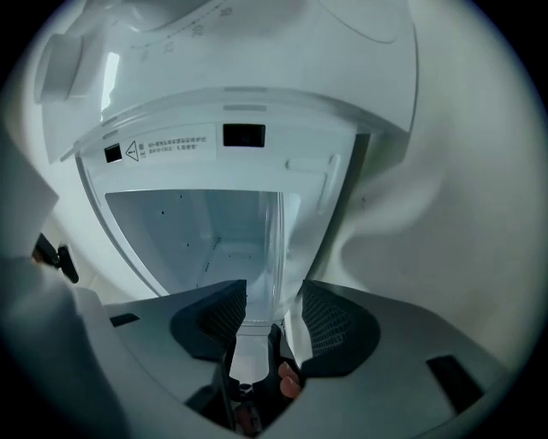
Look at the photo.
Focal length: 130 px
Who is nearer to the camera, the point at [325, 207] or the point at [307, 123]?
1. the point at [325, 207]
2. the point at [307, 123]
Answer: 2. the point at [307, 123]
ok so the point at [187, 195] and the point at [373, 152], which one is further away from the camera in this shot
1. the point at [187, 195]
2. the point at [373, 152]
Answer: 1. the point at [187, 195]
Give me the range from the camera to the point at [306, 237].
1. 2 cm
2. 3 cm
3. 6 cm
4. 11 cm
Answer: 4. 11 cm
I want the one farther from the camera, the point at [291, 254] or the point at [309, 182].
1. the point at [309, 182]
2. the point at [291, 254]
Answer: 2. the point at [291, 254]
The point at [187, 195] and the point at [306, 237]: distance?
1. 13 cm
2. 60 cm
3. 6 cm
4. 28 cm
Answer: 4. 28 cm
